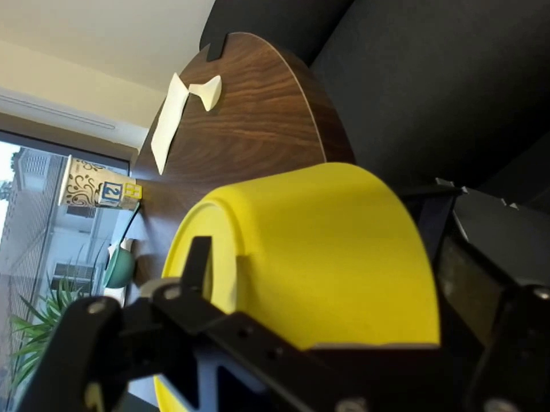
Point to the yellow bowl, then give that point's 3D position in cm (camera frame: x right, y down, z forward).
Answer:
(334,251), at (2.3, 1.8, 16.6)

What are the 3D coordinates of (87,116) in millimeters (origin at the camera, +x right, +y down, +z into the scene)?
(-750, -360, 1639)

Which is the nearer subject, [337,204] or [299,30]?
[337,204]

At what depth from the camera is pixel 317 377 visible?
0.077 meters

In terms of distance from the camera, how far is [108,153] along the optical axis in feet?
5.674

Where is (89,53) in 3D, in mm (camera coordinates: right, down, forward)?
(-786, -646, 1729)

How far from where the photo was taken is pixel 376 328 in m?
0.157

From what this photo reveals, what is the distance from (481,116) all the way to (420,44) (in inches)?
9.65

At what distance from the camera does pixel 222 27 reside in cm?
168.8

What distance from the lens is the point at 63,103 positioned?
1580mm

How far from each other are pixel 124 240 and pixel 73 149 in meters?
1.206

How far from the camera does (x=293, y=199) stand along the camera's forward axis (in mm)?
180

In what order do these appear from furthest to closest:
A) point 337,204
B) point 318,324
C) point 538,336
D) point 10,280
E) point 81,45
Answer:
1. point 81,45
2. point 10,280
3. point 337,204
4. point 318,324
5. point 538,336

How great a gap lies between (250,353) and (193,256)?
59 millimetres

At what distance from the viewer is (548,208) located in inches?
46.02

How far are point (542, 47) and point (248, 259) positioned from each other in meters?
1.059

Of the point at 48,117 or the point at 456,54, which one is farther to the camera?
the point at 48,117

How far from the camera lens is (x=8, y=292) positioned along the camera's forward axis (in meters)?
1.467
